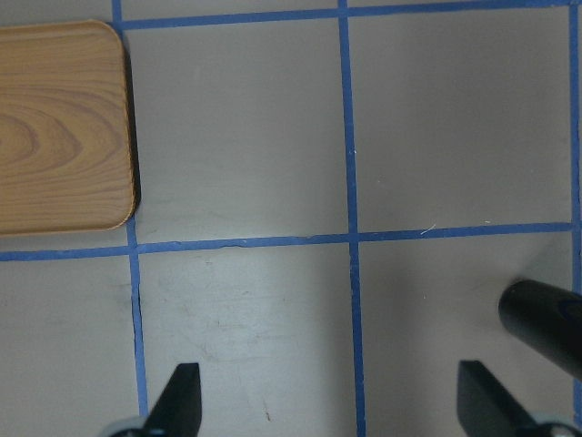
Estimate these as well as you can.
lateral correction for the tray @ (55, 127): Left
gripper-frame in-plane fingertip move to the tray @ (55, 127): Left by 27 centimeters; up by 13 centimeters
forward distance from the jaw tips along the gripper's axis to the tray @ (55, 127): 31 centimeters
